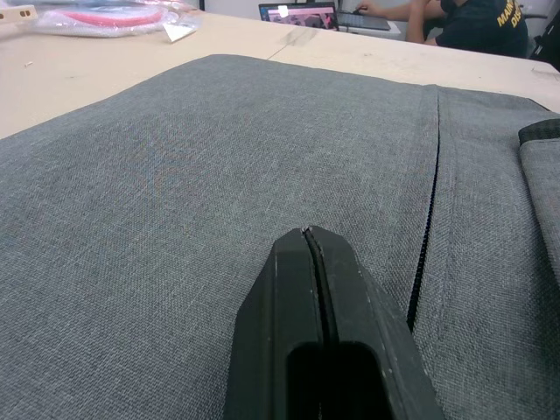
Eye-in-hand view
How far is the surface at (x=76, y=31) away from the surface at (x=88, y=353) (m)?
~0.524 m

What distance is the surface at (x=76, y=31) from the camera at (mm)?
~463 mm

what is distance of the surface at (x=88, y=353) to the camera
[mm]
~81 mm

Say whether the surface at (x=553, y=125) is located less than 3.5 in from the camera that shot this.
No

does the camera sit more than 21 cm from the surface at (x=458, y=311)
No

